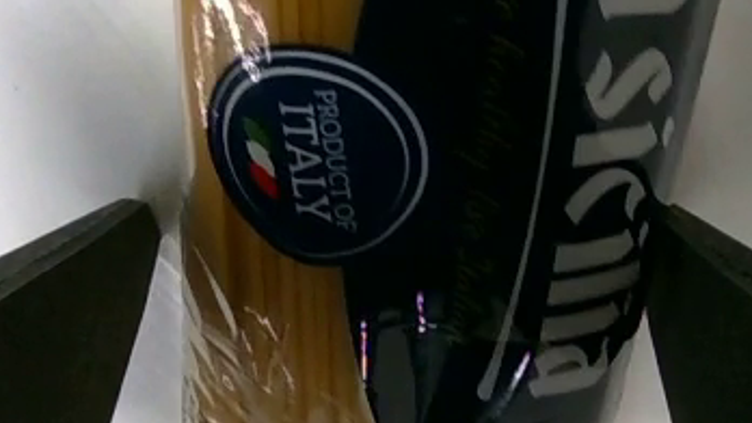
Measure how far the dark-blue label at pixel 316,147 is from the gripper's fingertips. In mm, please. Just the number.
43

